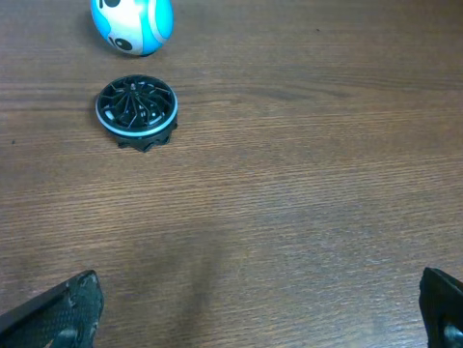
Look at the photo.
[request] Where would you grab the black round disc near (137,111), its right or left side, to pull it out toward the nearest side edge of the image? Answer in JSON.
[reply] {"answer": "left"}
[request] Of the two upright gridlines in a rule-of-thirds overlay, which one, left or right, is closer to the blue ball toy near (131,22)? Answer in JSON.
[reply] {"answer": "left"}
